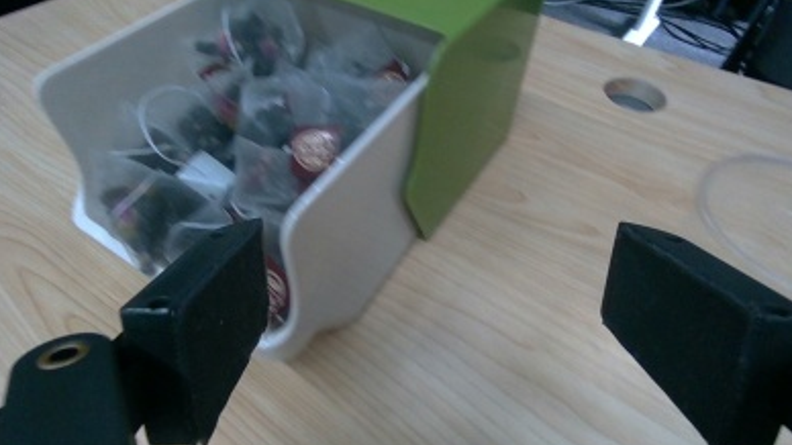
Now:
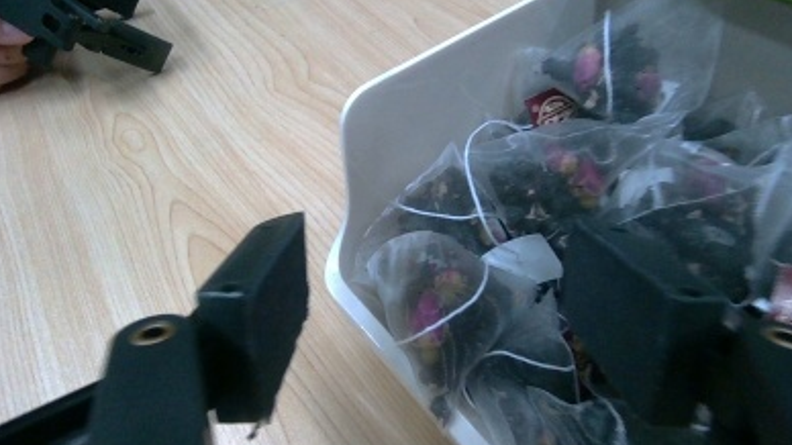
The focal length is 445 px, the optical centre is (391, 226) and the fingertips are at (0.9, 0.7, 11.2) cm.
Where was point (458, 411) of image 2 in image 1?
[160, 268]
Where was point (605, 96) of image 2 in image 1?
[236, 60]
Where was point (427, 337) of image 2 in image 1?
[122, 222]
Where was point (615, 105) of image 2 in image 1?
[245, 64]
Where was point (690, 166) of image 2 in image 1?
[262, 90]
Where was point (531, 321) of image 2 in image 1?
[206, 204]
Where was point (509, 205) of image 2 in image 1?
[189, 139]
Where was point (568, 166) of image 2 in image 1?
[214, 106]
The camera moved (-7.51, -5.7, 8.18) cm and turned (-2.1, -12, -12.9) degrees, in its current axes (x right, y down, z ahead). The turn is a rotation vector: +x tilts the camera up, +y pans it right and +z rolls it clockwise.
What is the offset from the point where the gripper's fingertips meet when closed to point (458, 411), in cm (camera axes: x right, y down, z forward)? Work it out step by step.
Match in image 1: (160, 268)
Lens distortion: small
Corrected for the turn = (160, 268) rotated by (2.1, 12, 12.9) degrees = (266, 211)
Parallax in y = 211 - 411 = -200 px
Pixels from centre = 211 - 226 = -15 px
Depth = (focal length × move down - pixels from centre × move ahead) / parallax = (445 × (-5.7) - (-15) × 8.18) / (-200) = (-2536.5 - (-122.7)) / (-200) = -2413.8 / (-200) = 12.1 cm
Right of the camera = (x - centre x) × depth / focal length = (458 - 391) × 12.1 / 445 = 1.8 cm
Down from the camera = (y - centre y) × depth / focal length = (411 - 226) × 12.1 / 445 = 5.0 cm
From the fingertips = (right, down, depth) - fingertips = (1.8, 5.0, 12.1) - (0.9, 0.7, 11.2) = (0.9, 4.3, 0.9) cm
Between the fingers? no
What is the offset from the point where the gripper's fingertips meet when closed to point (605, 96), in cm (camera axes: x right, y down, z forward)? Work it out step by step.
Match in image 1: (236, 60)
Lens distortion: small
Corrected for the turn = (236, 60) rotated by (2.1, 12, 12.9) degrees = (373, 29)
Parallax in x = 373 - 605 = -232 px
Pixels from centre = 373 - 391 = -18 px
Depth = (focal length × move right - pixels from centre × move ahead) / parallax = (445 × (-7.51) - (-18) × 8.18) / (-232) = (-3341.95 - (-147.24)) / (-232) = -3194.71 / (-232) = 13.8 cm
Right of the camera = (x - centre x) × depth / focal length = (605 - 391) × 13.8 / 445 = 6.6 cm
Down from the camera = (y - centre y) × depth / focal length = (96 - 226) × 13.8 / 445 = -4.0 cm
From the fingertips = (right, down, depth) - fingertips = (6.6, -4.0, 13.8) - (0.9, 0.7, 11.2) = (5.7, -4.7, 2.6) cm
Between the fingers? no
